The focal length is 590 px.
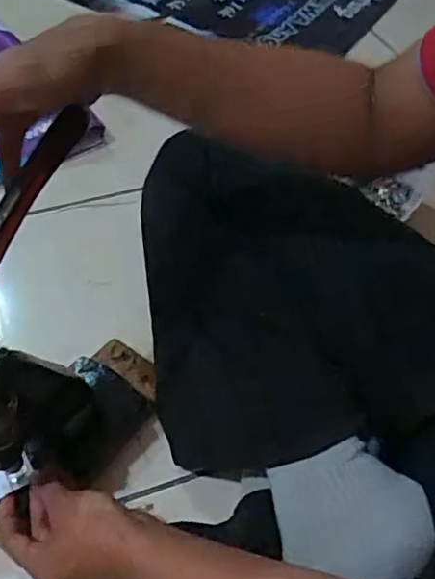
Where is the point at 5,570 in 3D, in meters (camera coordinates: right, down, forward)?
(-0.186, 0.243, 0.510)

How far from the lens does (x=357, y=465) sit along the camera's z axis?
0.483 m

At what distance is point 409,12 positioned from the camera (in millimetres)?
1237

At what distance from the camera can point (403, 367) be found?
520 millimetres

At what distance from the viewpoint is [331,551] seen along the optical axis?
449 mm

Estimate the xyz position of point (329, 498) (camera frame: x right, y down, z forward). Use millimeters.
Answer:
(81, 157, 470)

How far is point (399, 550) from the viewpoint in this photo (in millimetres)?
442

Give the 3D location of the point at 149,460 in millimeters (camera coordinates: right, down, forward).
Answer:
(-70, 166, 588)

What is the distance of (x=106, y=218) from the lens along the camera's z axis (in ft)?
2.599

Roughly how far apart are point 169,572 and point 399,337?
0.269 metres

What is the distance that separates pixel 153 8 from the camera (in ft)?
3.722

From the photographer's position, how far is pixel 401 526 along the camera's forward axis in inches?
17.75

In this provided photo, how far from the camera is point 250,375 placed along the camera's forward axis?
53.8 cm
